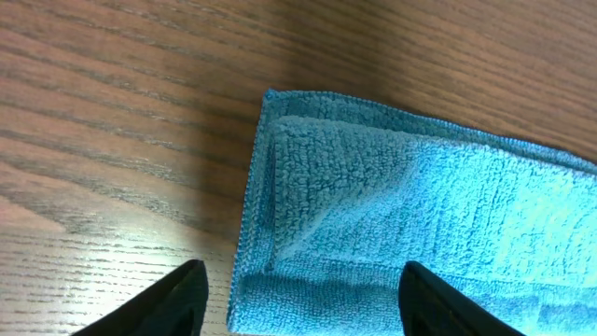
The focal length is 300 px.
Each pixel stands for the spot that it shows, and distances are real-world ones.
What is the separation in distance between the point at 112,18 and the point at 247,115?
0.067 meters

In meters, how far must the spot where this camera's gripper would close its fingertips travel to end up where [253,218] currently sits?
0.041

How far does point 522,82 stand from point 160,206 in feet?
0.695

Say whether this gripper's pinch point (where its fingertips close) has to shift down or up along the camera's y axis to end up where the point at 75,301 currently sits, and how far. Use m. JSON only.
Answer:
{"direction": "down", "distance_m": 0.023}

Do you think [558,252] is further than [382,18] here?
Yes

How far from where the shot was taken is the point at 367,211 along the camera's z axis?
13.5cm

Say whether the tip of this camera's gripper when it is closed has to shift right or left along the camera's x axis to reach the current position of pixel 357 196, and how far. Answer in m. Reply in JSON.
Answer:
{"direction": "right", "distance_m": 0.024}

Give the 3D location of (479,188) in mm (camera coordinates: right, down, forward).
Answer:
(91, 10, 153)

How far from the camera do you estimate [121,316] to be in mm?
60

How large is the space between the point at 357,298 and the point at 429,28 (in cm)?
14.4

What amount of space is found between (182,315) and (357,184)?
0.076 m

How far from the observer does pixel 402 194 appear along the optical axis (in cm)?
13.8

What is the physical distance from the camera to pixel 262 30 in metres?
0.140

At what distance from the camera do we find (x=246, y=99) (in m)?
0.140

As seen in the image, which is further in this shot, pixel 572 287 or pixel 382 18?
pixel 572 287

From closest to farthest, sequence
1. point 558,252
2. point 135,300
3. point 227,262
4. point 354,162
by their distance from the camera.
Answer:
point 135,300
point 354,162
point 227,262
point 558,252

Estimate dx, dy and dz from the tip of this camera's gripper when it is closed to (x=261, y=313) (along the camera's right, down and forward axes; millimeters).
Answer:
(-16, 28, 34)

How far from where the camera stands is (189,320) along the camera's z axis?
8.4cm

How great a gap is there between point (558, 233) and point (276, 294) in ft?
0.552

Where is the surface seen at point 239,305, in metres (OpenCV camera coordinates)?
(-0.026, 0.058, 0.127)

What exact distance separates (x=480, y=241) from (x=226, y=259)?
0.433 ft

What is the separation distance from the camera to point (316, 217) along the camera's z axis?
11.9 cm

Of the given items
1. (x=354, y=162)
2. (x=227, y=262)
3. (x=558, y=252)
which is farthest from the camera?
(x=558, y=252)

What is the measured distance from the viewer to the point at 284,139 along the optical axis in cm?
11.5

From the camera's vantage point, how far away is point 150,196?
132 mm

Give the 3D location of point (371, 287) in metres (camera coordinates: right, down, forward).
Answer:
(0.034, 0.058, 0.146)
